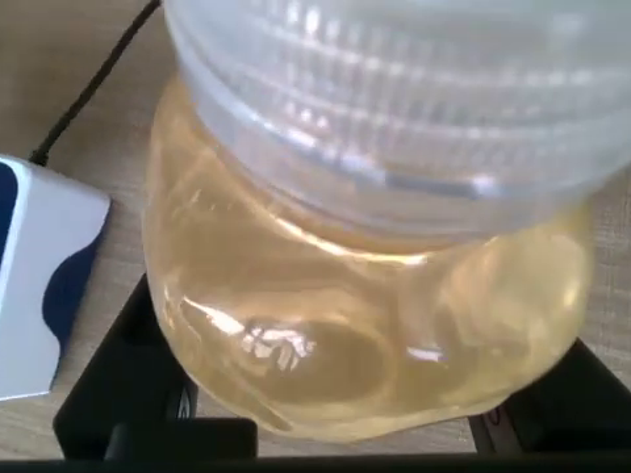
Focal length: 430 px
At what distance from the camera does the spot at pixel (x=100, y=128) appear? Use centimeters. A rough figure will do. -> Maybe 24 centimeters.
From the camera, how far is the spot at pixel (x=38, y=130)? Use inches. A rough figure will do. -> Looks like 9 inches.
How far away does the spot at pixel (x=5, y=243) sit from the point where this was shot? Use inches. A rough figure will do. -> Somewhere near 6 inches.
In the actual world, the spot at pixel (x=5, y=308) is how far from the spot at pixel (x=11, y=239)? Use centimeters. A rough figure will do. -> My estimate is 3 centimeters.
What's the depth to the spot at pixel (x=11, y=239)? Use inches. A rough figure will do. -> Close to 6 inches.
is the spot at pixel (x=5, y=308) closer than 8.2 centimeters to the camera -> no
